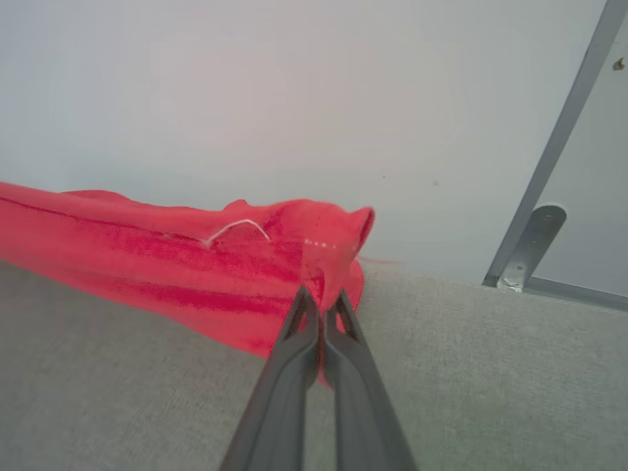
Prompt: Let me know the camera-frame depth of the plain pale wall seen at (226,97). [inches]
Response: 15.7 in.

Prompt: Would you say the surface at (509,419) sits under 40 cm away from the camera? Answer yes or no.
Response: Yes.

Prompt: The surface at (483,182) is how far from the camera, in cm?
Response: 37.7 cm.

